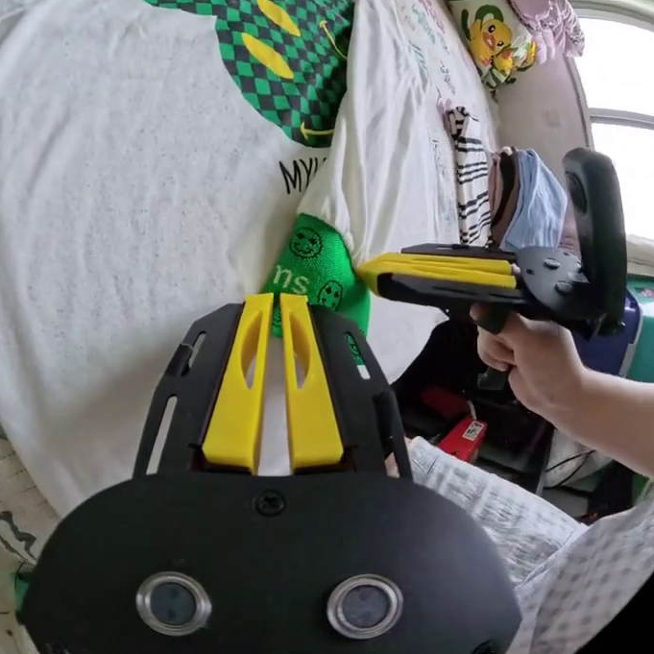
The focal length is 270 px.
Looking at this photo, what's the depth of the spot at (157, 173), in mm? roughly 113 millimetres
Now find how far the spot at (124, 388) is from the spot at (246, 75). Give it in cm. roughly 22.5 centimetres
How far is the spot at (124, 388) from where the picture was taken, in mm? roughly 124 millimetres
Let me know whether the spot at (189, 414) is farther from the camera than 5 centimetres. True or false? true
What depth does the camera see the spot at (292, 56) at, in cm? roughly 15.0 centimetres
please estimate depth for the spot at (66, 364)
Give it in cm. roughly 9.8 centimetres
